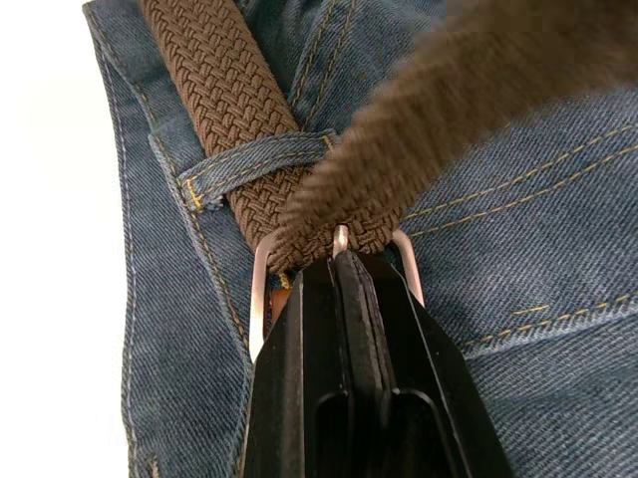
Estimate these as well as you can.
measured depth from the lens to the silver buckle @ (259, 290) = 9.4 centimeters
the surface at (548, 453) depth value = 8.2 centimeters
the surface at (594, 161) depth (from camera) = 10.6 centimeters
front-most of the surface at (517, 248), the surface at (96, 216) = the surface at (517, 248)
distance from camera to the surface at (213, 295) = 11.4 centimeters
